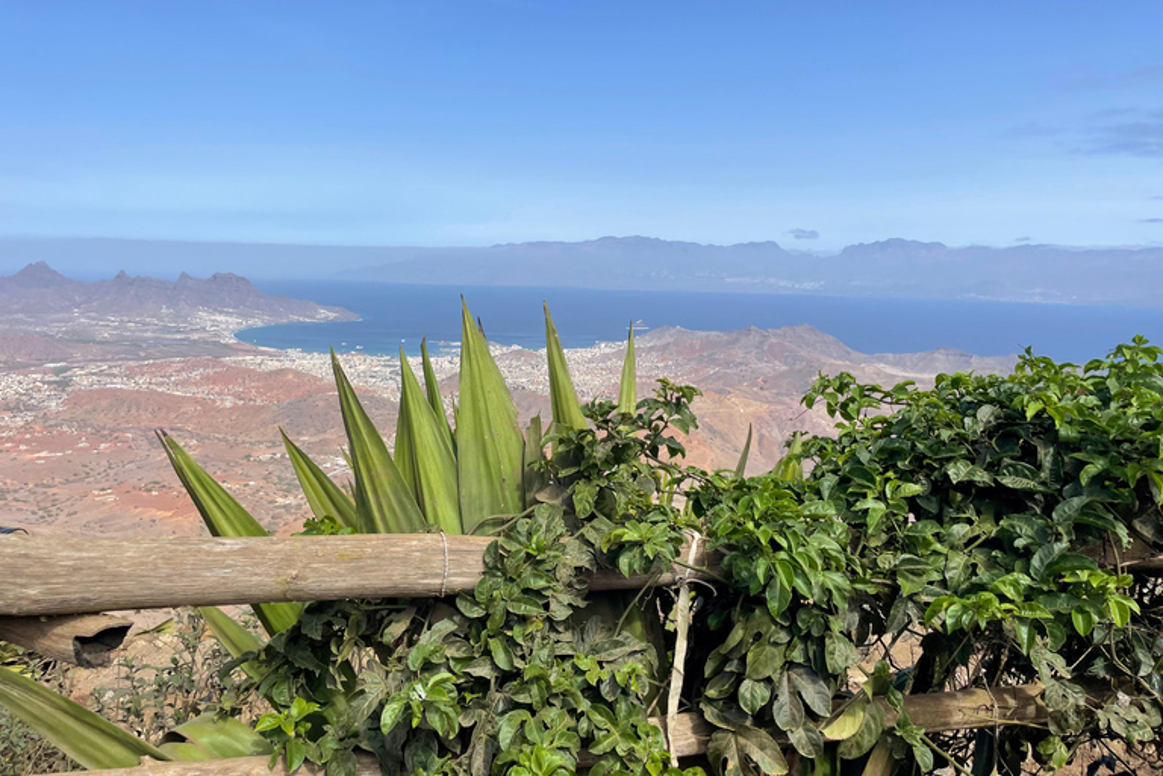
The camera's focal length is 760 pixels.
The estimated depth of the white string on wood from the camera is 1.3 metres.
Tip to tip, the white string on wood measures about 0.4 metres.
